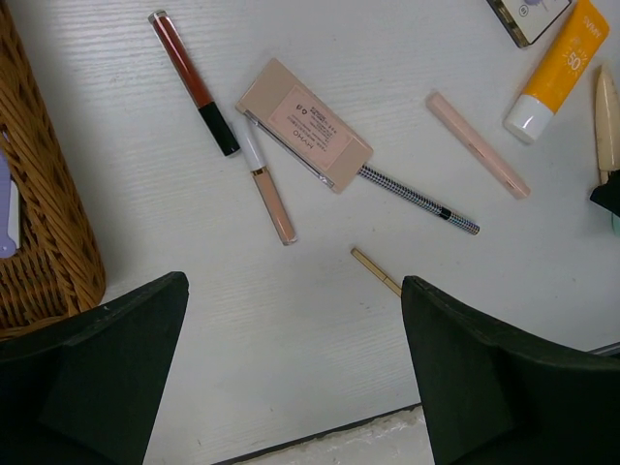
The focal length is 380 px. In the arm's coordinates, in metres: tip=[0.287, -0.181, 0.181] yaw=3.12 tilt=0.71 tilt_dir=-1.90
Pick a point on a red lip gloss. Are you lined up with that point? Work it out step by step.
Red lip gloss: pixel (189, 78)
Where the gripper would land if lowered vertically: (250, 217)
Offset right in the image ≈ -0.040 m
Offset up in the image ≈ 0.100 m
Image right, in the arm's axes = (cos(yaw), sin(yaw)) = (cos(3.12), sin(3.12)) = (-1.000, 0.022)
Image up, in the arm's axes = (-sin(yaw), cos(yaw)) = (-0.022, -1.000)
Move = offset right * image right + offset up * image up = -0.040 * (-1.000, 0.022) + 0.100 * (-0.022, -1.000) = (0.038, -0.101) m
Target = tip + move = (0.287, -0.181) + (0.038, -0.101) = (0.325, -0.282) m
Distance to move = sqrt(0.038^2 + (-0.101)^2) = 0.108 m
Lined up (within 0.02 m)? 0.108 >= 0.02, so no
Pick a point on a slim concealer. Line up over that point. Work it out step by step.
Slim concealer: pixel (269, 189)
Where the gripper would land if lowered vertically: (250, 217)
Offset right in the image ≈ 0.015 m
Offset up in the image ≈ 0.022 m
Image right, in the arm's axes = (cos(yaw), sin(yaw)) = (cos(3.12), sin(3.12)) = (-1.000, 0.022)
Image up, in the arm's axes = (-sin(yaw), cos(yaw)) = (-0.022, -1.000)
Move = offset right * image right + offset up * image up = 0.015 * (-1.000, 0.022) + 0.022 * (-0.022, -1.000) = (-0.015, -0.022) m
Target = tip + move = (0.287, -0.181) + (-0.015, -0.022) = (0.272, -0.203) m
Distance to move = sqrt((-0.015)^2 + (-0.022)^2) = 0.027 m
Lined up before the move (within 0.02 m)? 0.027 >= 0.02, so no
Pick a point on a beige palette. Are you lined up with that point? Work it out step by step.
Beige palette: pixel (305, 124)
Where the gripper would land if lowered vertically: (250, 217)
Offset right in the image ≈ 0.042 m
Offset up in the image ≈ 0.071 m
Image right, in the arm's axes = (cos(yaw), sin(yaw)) = (cos(3.12), sin(3.12)) = (-1.000, 0.022)
Image up, in the arm's axes = (-sin(yaw), cos(yaw)) = (-0.022, -1.000)
Move = offset right * image right + offset up * image up = 0.042 * (-1.000, 0.022) + 0.071 * (-0.022, -1.000) = (-0.044, -0.070) m
Target = tip + move = (0.287, -0.181) + (-0.044, -0.070) = (0.243, -0.251) m
Distance to move = sqrt((-0.044)^2 + (-0.070)^2) = 0.083 m
Lined up (within 0.02 m)? 0.083 >= 0.02, so no
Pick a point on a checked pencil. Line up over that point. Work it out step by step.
Checked pencil: pixel (421, 199)
Where the gripper would land if lowered vertically: (250, 217)
Offset right in the image ≈ 0.144 m
Offset up in the image ≈ 0.012 m
Image right, in the arm's axes = (cos(yaw), sin(yaw)) = (cos(3.12), sin(3.12)) = (-1.000, 0.022)
Image up, in the arm's axes = (-sin(yaw), cos(yaw)) = (-0.022, -1.000)
Move = offset right * image right + offset up * image up = 0.144 * (-1.000, 0.022) + 0.012 * (-0.022, -1.000) = (-0.144, -0.009) m
Target = tip + move = (0.287, -0.181) + (-0.144, -0.009) = (0.143, -0.190) m
Distance to move = sqrt((-0.144)^2 + (-0.009)^2) = 0.144 m
Lined up before the move (within 0.02 m)? 0.144 >= 0.02, so no
